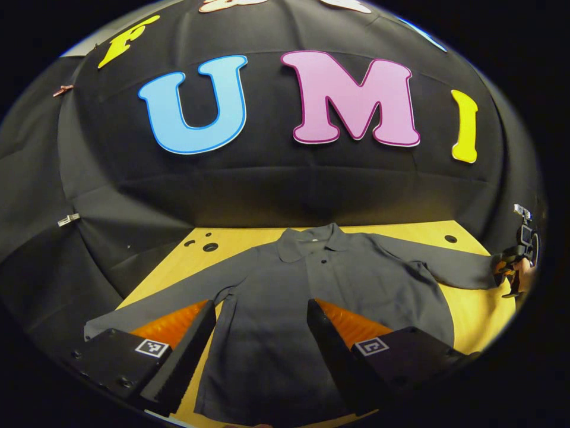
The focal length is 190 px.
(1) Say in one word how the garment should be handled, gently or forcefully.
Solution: Gently
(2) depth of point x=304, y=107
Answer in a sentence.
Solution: The picture puts point x=304, y=107 at a depth of 39.6 cm.
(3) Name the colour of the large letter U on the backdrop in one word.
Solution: Blue
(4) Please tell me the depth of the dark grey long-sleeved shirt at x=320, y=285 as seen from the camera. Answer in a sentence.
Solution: Looking through the camera, the dark grey long-sleeved shirt at x=320, y=285 is about 40.6 cm away.
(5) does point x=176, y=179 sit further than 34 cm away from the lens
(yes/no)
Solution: Yes
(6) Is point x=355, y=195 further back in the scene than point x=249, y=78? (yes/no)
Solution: Yes
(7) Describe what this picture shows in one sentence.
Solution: A dark grey long-sleeved collared shirt lies spread out on a wooden table between two gripper fingers, in front of a black backdrop decorated with large colourful letters.
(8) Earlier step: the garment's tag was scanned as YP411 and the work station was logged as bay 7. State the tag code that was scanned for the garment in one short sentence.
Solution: The scanned tag code was YP411.
